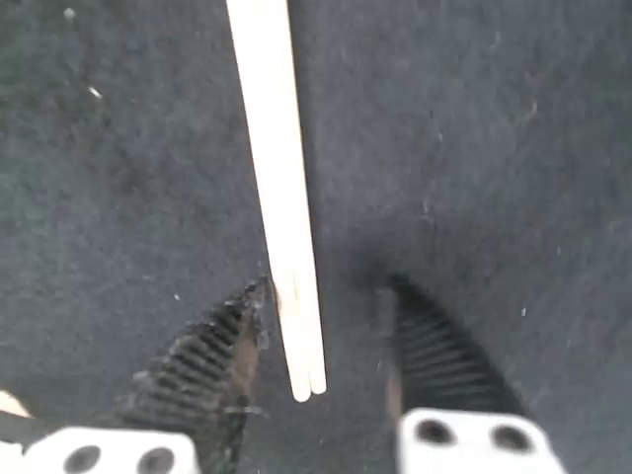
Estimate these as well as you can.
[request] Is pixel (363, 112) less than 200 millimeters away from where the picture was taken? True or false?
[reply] true
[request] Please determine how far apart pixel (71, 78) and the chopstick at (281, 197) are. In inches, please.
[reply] 2.1 inches
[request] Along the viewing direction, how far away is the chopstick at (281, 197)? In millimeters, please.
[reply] 111 millimeters
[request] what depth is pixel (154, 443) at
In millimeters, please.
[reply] 75 millimeters
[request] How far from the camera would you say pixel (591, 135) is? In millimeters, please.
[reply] 111 millimeters
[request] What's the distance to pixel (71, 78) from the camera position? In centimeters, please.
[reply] 10.0 centimeters
